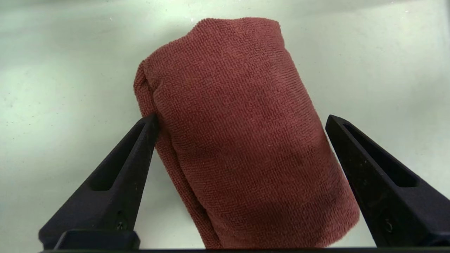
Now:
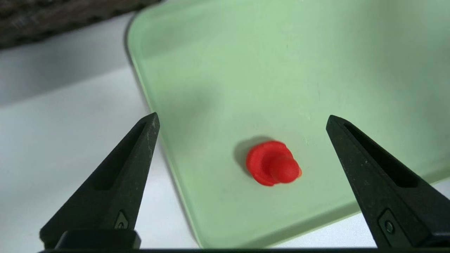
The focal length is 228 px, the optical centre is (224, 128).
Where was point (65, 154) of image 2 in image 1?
out of view
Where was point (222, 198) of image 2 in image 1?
out of view
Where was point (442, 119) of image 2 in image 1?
hidden
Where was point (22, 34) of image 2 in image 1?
out of view
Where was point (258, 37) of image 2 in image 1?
[114, 72]
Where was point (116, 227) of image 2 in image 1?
on the gripper
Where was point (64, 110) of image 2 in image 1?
out of view
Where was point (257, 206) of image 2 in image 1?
out of view
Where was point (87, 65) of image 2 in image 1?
out of view
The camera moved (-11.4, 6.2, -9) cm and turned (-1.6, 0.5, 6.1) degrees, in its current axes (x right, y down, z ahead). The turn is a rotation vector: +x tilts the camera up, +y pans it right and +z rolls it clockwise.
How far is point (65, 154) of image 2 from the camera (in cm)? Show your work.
Match in image 1: out of view, so can't triangulate
Depth: about 22.9 cm
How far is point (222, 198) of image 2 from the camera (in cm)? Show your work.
Match in image 1: out of view, so can't triangulate
Depth: about 24.4 cm
